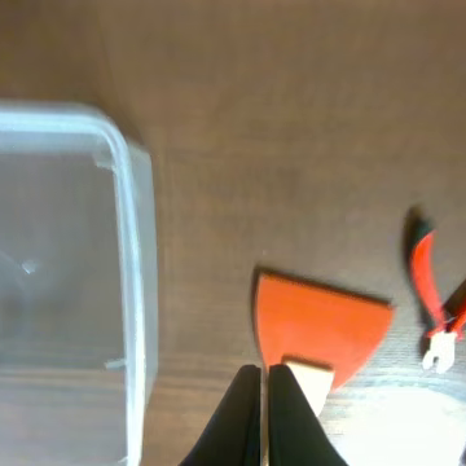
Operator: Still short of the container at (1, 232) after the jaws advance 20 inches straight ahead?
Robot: No.
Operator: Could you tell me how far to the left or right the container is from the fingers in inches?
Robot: Left 7.0 inches.
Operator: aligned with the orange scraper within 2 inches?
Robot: No.
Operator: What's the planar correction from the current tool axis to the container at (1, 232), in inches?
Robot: Left 7.0 inches / down 1.9 inches.
